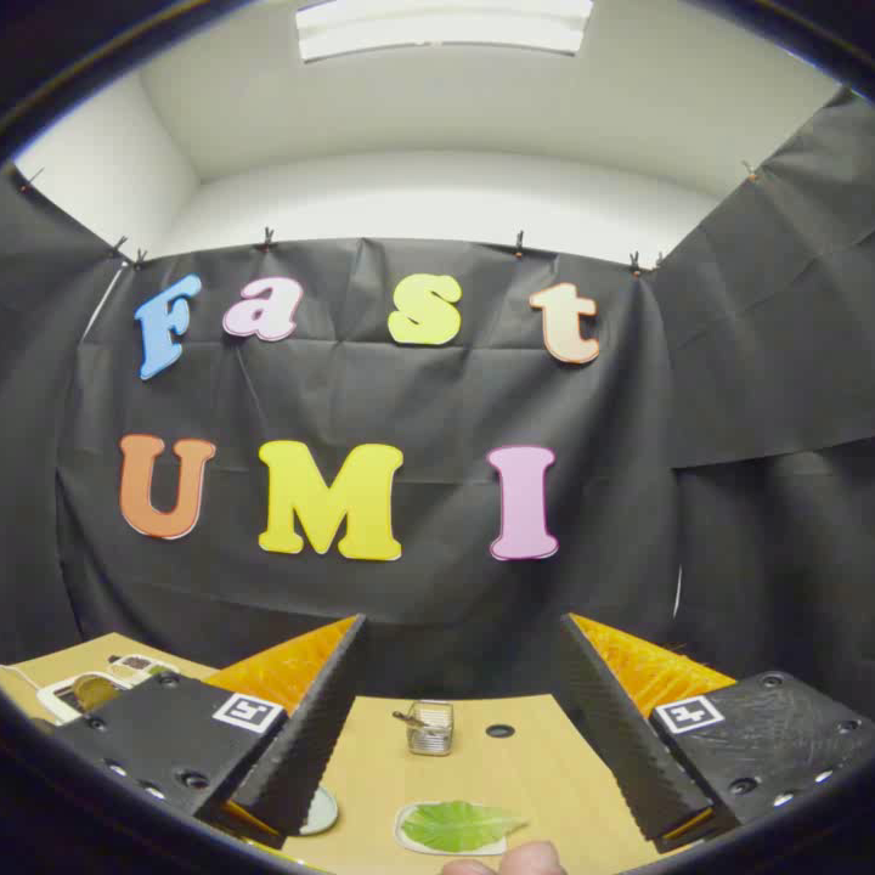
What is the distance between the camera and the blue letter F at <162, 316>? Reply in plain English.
Seen from the camera, the blue letter F at <162, 316> lies at a depth of 85.7 cm.
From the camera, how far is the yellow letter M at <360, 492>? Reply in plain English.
Seen from the camera, the yellow letter M at <360, 492> lies at a depth of 89.3 cm.
